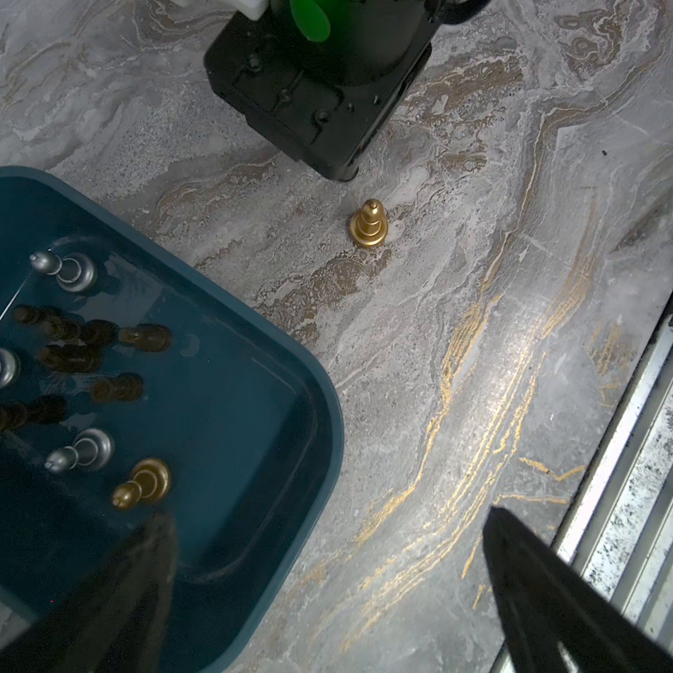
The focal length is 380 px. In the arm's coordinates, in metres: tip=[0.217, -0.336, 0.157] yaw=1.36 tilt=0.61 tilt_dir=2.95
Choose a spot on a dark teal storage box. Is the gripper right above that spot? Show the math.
Dark teal storage box: pixel (237, 412)
Spot straight below the gripper: (335, 463)
Offset right in the image ≈ -0.062 m
Offset up in the image ≈ 0.015 m
Image right, in the arm's axes = (cos(yaw), sin(yaw)) = (cos(1.36), sin(1.36)) = (0.209, 0.978)
Image up, in the arm's axes = (-sin(yaw), cos(yaw)) = (-0.978, 0.209)
Move = offset right * image right + offset up * image up = -0.062 * (0.209, 0.978) + 0.015 * (-0.978, 0.209) = (-0.028, -0.058) m
New position = tip + move = (0.217, -0.336) + (-0.028, -0.058) = (0.189, -0.394) m
Distance to move = sqrt((-0.028)^2 + (-0.058)^2) = 0.064 m
Lined up (within 0.02 m)? 0.064 >= 0.02, so no
